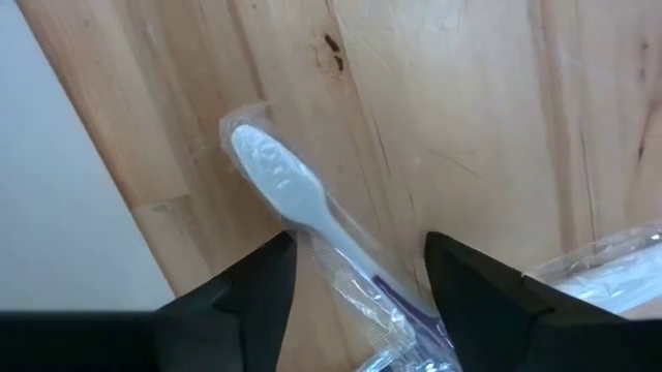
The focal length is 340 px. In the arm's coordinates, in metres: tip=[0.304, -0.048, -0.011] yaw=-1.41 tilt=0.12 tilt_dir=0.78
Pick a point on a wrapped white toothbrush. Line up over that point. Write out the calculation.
Wrapped white toothbrush: at (300, 208)
Going straight down, the gripper lands at: (363, 244)
Gap right in the picture: about -0.020 m
Gap up in the picture: about 0.012 m
Picture right, in the arm's axes = (cos(yaw), sin(yaw)) = (cos(-1.41), sin(-1.41)) = (0.160, -0.987)
Picture up, in the arm's axes = (-sin(yaw), cos(yaw)) = (0.987, 0.160)
Move = gap right * picture right + gap up * picture up = -0.020 * (0.160, -0.987) + 0.012 * (0.987, 0.160) = (0.009, 0.022) m
New position = tip + move = (0.304, -0.048) + (0.009, 0.022) = (0.313, -0.026) m
Distance to move = sqrt(0.009^2 + 0.022^2) = 0.024 m
Lined up before moving (within 0.02 m)? 0.024 >= 0.02, so no
